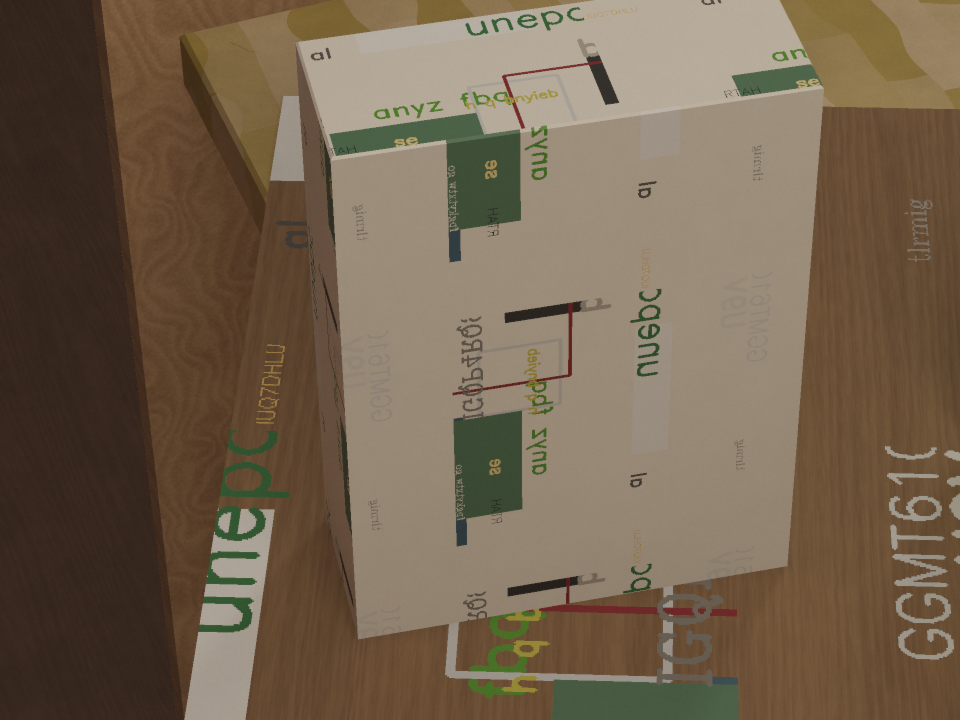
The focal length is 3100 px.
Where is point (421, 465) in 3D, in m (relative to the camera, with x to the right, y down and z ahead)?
(-0.019, 0.034, 0.997)

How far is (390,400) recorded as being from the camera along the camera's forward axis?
975 millimetres

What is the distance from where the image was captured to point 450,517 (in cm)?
101.6

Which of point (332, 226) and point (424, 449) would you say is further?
point (424, 449)

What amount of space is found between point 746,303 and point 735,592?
0.411ft

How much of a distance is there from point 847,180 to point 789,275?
0.256m

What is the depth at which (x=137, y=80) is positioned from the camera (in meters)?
1.446

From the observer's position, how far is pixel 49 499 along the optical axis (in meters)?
2.363

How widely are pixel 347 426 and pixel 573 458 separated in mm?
80

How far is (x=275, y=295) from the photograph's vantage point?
3.866 feet

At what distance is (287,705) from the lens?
1.024 metres

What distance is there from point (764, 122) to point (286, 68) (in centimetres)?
39.4

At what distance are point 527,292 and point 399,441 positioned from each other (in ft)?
0.226

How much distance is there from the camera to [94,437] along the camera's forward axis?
7.917ft

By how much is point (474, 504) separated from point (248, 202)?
28.3 centimetres

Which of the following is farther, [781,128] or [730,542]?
[730,542]

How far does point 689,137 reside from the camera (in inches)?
36.65

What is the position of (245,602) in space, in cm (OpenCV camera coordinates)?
(-8.0, 8.3, 105.9)

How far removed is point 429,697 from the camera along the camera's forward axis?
102.6cm

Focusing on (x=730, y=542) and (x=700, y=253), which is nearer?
(x=700, y=253)

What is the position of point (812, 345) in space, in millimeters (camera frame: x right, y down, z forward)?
(124, -5, 1153)
